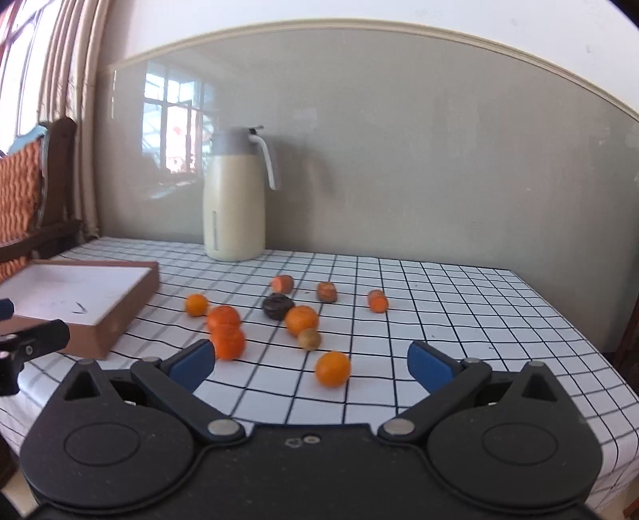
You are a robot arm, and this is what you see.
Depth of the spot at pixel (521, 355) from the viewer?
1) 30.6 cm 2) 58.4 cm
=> 1
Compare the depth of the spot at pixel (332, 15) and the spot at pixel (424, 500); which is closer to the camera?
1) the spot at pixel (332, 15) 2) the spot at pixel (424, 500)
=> 2
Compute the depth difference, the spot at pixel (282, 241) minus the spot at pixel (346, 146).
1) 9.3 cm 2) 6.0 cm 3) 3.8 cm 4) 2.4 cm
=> 1
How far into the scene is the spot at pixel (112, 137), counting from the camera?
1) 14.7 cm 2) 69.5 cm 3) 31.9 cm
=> 2
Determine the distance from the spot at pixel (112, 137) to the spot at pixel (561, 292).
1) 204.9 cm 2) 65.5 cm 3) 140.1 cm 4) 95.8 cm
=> 3
